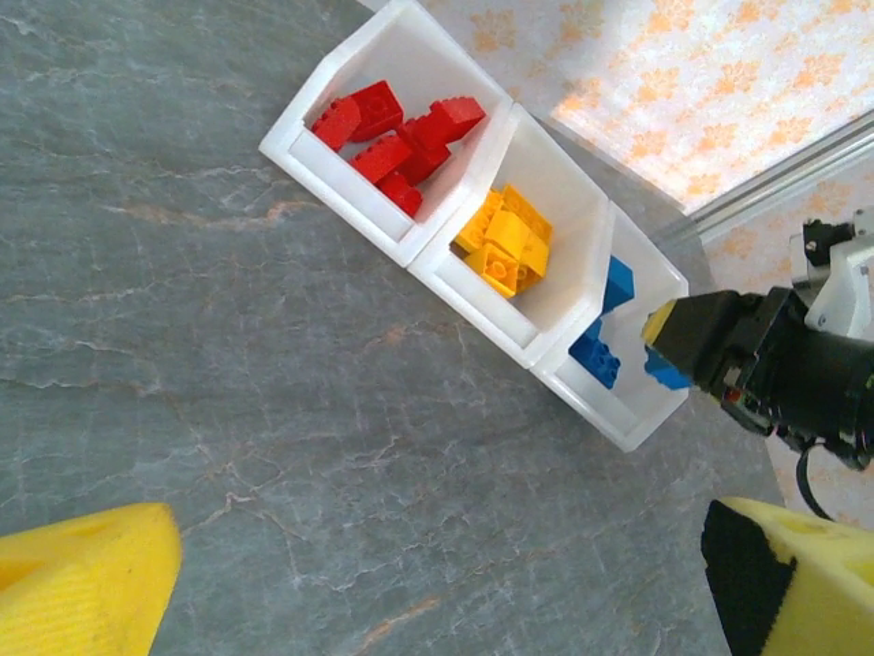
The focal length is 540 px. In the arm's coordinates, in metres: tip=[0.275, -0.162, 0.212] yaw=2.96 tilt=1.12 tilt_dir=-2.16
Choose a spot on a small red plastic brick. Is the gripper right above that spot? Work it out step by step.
Small red plastic brick: at (335, 126)
Where the gripper would land: (149, 591)
Error right in the image ≈ 0.041 m
Error up in the image ≈ 0.288 m
Image right, in the arm's axes = (cos(yaw), sin(yaw)) = (cos(2.96), sin(2.96)) = (-0.984, 0.181)
Image up, in the arm's axes = (-sin(yaw), cos(yaw)) = (-0.181, -0.984)
Move = error right × image right + error up × image up = 0.041 × (-0.984, 0.181) + 0.288 × (-0.181, -0.984) = (-0.092, -0.276) m
Goal = tip + move = (0.275, -0.162) + (-0.092, -0.276) = (0.183, -0.438) m
Length of the move = √((-0.092)² + (-0.276)²) = 0.291 m
Lined up (within 0.02 m)? 0.291 ≥ 0.02, so no
